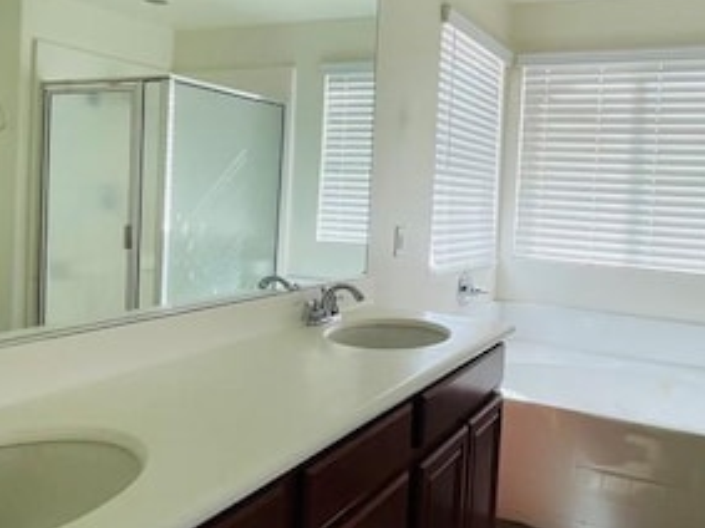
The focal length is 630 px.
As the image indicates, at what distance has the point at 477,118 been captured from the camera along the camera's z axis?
3.15m

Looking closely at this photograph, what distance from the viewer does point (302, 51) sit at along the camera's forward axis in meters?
1.97

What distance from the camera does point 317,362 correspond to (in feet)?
5.20

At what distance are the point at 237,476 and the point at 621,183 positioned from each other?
2.98 m

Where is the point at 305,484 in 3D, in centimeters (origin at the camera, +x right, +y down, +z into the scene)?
(-7, 36, 111)

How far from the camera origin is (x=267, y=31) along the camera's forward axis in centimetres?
186

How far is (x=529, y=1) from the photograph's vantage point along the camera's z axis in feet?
11.3

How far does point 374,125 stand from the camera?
2220 millimetres

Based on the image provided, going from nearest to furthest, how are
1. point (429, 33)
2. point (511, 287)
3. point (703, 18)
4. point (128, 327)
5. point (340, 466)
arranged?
point (340, 466) < point (128, 327) < point (429, 33) < point (703, 18) < point (511, 287)

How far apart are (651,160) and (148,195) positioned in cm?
270

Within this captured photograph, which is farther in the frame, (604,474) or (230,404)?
(604,474)

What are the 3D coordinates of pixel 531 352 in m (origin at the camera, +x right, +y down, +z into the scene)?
(1.02, 0.47, 3.46)

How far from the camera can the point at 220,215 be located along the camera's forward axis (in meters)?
1.82

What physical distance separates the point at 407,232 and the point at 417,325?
59 cm

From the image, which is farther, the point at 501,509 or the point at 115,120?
the point at 501,509

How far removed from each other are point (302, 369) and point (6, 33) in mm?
904

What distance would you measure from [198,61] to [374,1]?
2.48ft

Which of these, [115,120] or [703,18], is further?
[703,18]

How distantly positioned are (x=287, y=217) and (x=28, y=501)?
1102 millimetres

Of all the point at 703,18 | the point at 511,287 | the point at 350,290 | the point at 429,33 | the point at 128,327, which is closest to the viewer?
the point at 128,327

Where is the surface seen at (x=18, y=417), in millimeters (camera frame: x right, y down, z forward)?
(-548, 249, 1189)

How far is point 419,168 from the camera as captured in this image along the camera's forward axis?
8.41 feet

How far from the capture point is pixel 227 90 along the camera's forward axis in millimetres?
1789
